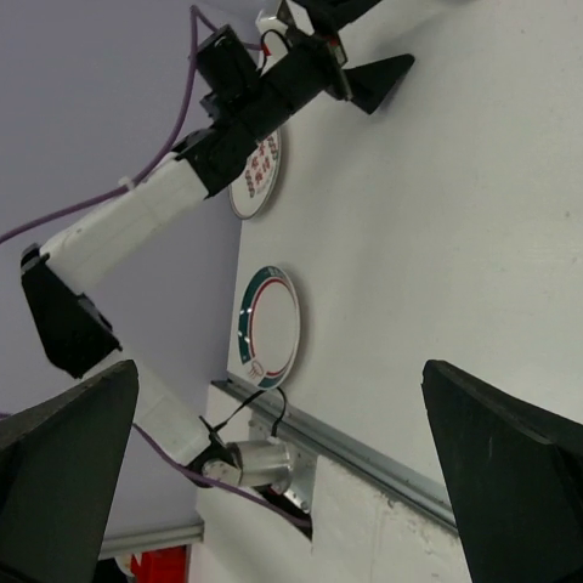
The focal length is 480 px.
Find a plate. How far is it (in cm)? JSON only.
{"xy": [269, 318], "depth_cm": 79.4}
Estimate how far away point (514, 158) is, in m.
0.434
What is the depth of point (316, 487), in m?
0.646
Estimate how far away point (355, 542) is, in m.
0.570
